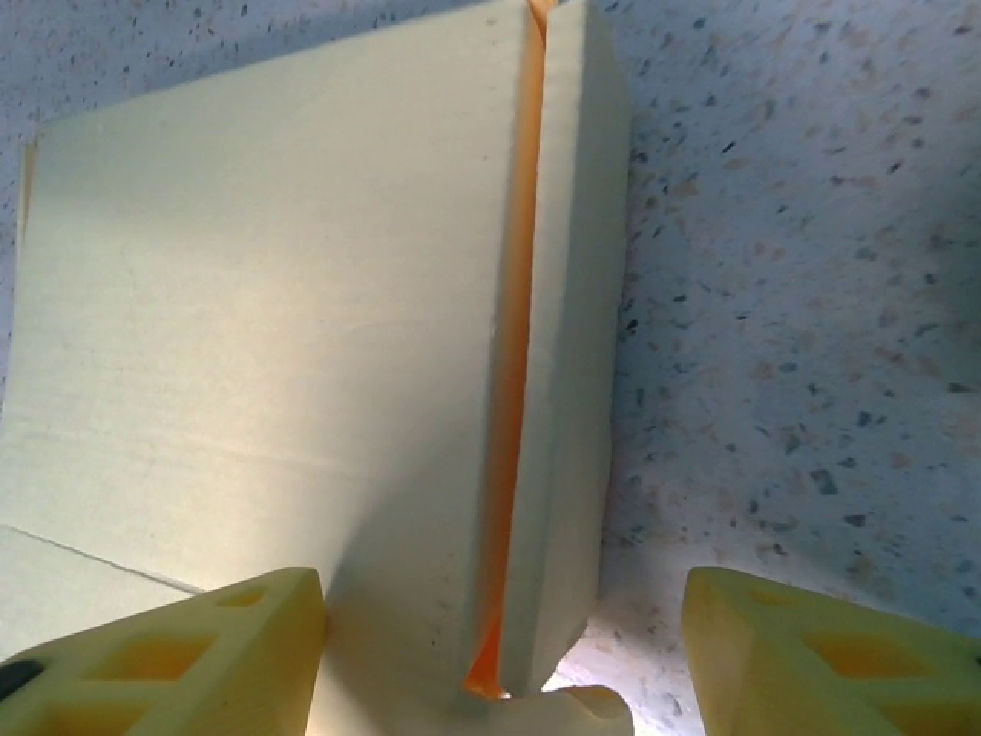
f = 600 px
> how far is the box at pixel 278,307 off the gripper line vertically in the hand cam
up: 3.5 cm
> With respect to the gripper, is the box at pixel 278,307 located on the left or on the right?
left
> If I'm looking through this camera, how far away is the box at pixel 278,307?
10.8 cm
